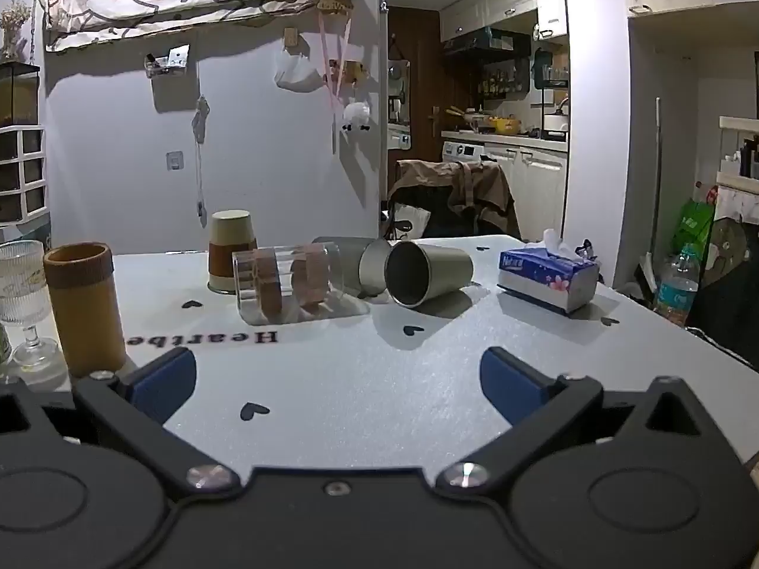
### Looking at this photo, what's the depth of the tissue pack? I need it in millimetres.
By my estimate, the tissue pack is 510 mm from the camera.

### I'm curious how long the steel cup located at (427, 273) is. I need it in millimetres.
The estimate for the length of the steel cup located at (427, 273) is 116 mm.

### What is the distance between the camera and the grey metal cup located at (367, 265)? I need it in millimetres.
The estimated depth of the grey metal cup located at (367, 265) from the camera is 564 mm.

